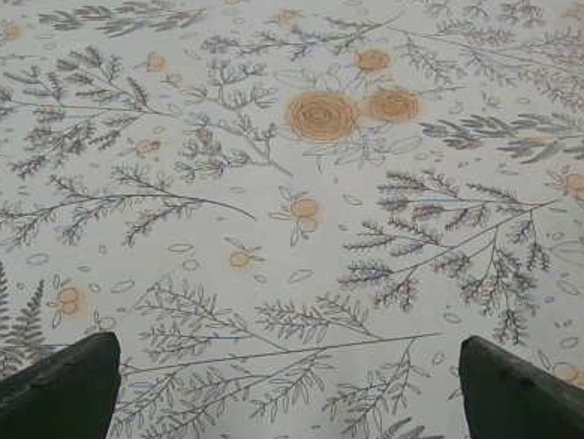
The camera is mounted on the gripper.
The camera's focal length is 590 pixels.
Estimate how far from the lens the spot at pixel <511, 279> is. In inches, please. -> The spot at pixel <511, 279> sits about 10.3 in away.
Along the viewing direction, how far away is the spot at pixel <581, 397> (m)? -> That's 0.099 m.
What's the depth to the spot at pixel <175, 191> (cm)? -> I'd estimate 29.7 cm.
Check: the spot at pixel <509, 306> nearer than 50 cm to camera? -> Yep.
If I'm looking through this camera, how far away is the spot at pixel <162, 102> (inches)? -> The spot at pixel <162, 102> sits about 13.2 in away.
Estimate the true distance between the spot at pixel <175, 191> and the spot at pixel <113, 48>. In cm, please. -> Looks like 12.5 cm.
